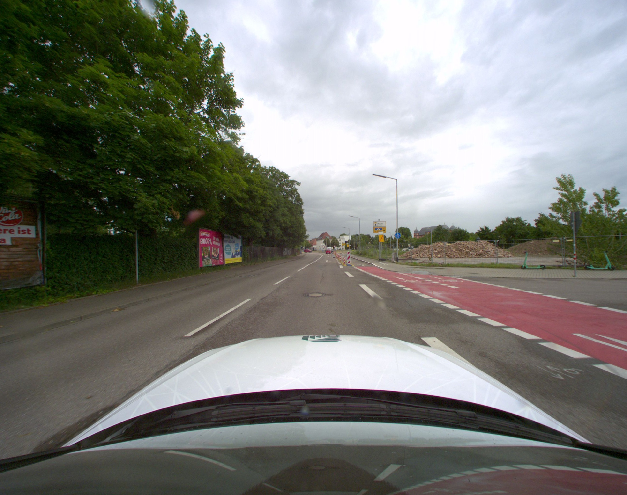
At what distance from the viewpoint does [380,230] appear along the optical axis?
28512 mm

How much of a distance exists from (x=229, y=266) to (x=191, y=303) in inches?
495

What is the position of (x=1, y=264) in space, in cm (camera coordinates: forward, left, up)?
(631, 850, -48)

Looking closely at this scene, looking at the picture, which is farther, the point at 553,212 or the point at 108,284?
the point at 553,212

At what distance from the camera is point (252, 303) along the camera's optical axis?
6444mm

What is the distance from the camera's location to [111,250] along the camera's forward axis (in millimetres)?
9259

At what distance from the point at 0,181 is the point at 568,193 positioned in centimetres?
2662

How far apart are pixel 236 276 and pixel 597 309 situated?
1415 centimetres

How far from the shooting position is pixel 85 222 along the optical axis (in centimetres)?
720

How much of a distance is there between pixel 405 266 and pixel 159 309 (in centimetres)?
1669

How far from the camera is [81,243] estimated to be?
26.7 feet

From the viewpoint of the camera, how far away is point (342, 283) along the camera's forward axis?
10041mm

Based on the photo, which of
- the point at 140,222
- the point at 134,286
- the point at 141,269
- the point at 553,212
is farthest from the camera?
the point at 553,212

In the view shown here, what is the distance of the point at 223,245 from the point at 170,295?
11.1 m

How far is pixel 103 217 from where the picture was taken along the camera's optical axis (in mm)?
7706

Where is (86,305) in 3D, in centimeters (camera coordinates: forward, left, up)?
(655, 647, -164)

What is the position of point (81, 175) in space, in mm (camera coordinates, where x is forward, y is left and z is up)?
(6816, 6854, 2018)

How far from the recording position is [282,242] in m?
37.2

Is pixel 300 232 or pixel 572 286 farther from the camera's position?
pixel 300 232

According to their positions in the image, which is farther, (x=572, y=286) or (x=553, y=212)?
(x=553, y=212)

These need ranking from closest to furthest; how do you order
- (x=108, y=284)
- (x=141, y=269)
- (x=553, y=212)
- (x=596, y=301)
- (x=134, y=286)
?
(x=596, y=301)
(x=108, y=284)
(x=134, y=286)
(x=141, y=269)
(x=553, y=212)

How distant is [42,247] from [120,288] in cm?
252

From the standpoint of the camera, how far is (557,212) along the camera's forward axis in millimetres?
16057
